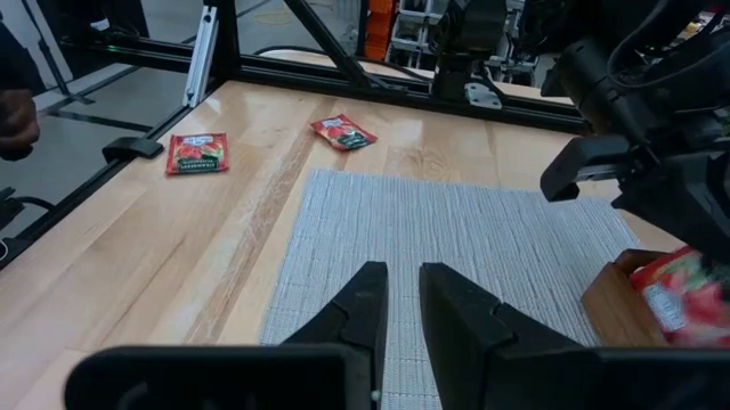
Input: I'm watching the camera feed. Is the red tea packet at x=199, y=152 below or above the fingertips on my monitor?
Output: Above.
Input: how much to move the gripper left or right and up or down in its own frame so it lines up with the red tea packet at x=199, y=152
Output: Left by 20.6 cm, down by 3.6 cm.
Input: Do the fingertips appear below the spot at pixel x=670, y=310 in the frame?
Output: No.
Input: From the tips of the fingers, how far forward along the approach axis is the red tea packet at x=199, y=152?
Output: 32.2 cm.
